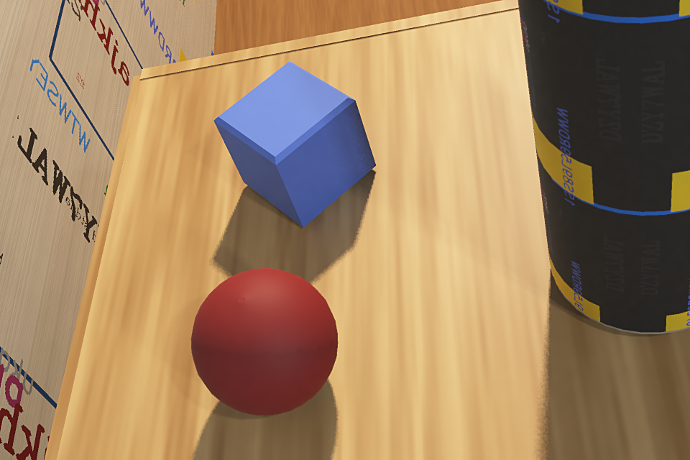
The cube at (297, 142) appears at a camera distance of 27.9 cm.
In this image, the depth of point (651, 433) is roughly 23.0 cm.
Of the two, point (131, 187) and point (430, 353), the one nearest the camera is point (430, 353).
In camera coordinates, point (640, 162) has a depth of 19.3 cm.
